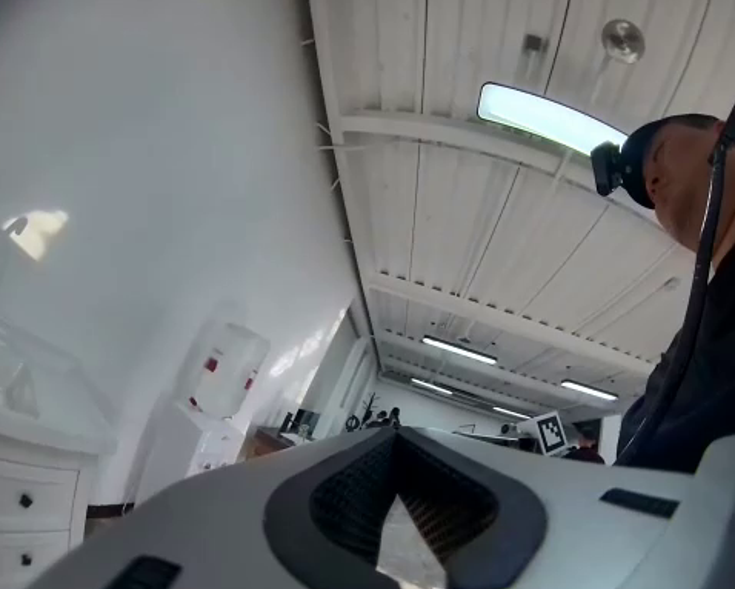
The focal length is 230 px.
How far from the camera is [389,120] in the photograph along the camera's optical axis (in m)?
1.32

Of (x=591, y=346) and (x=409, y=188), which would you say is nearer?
(x=409, y=188)

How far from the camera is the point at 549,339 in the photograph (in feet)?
7.88

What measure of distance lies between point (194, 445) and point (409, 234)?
2344 millimetres

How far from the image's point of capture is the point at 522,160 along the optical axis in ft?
3.70

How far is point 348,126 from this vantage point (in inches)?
57.36

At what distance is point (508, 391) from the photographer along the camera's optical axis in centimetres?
453.6

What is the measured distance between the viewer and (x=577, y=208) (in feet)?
4.24

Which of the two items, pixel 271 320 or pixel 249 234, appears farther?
pixel 271 320

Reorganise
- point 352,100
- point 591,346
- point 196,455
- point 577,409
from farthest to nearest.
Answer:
point 577,409
point 591,346
point 352,100
point 196,455

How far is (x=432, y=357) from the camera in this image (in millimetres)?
4601

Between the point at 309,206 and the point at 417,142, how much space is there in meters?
0.96

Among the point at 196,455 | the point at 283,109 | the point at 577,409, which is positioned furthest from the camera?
the point at 577,409

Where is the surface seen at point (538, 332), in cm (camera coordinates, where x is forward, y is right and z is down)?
(246.2, 216.6, 46.4)

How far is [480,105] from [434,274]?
1948mm

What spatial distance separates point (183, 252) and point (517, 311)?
10.376 ft

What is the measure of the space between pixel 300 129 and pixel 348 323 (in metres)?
3.02

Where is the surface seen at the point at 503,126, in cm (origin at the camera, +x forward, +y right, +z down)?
(113.7, 80.8, -106.3)

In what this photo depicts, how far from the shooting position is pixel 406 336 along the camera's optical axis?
4465 mm

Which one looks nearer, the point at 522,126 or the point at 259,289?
the point at 522,126

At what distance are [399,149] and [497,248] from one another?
1238 millimetres

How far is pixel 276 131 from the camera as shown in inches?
48.94

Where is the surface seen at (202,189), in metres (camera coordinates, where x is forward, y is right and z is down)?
(0.974, -0.800, -0.510)
